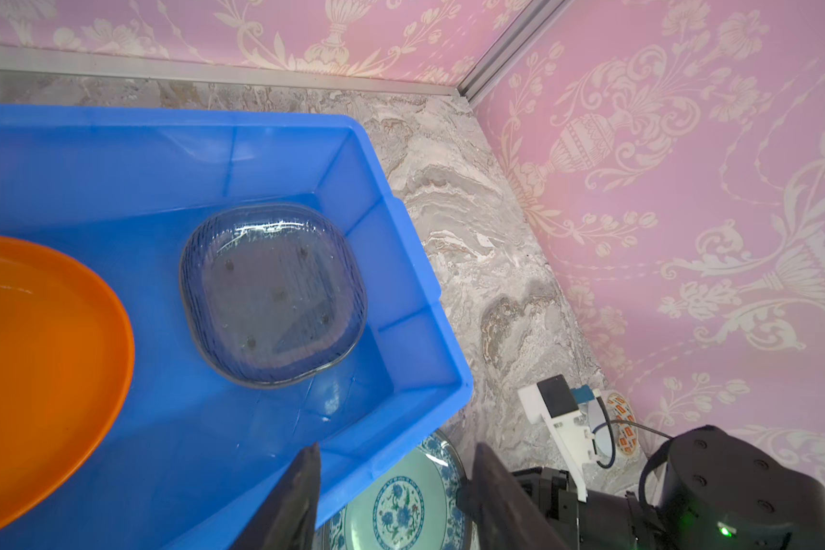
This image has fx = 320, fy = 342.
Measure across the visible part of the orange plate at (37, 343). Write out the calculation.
Real size: about 13.1 cm
Opposite edges: (36, 245), (36, 503)
Size in pixels = 503 - 245 = 258 px
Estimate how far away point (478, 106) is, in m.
0.65
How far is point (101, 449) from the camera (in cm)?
20.0
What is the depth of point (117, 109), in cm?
18.0
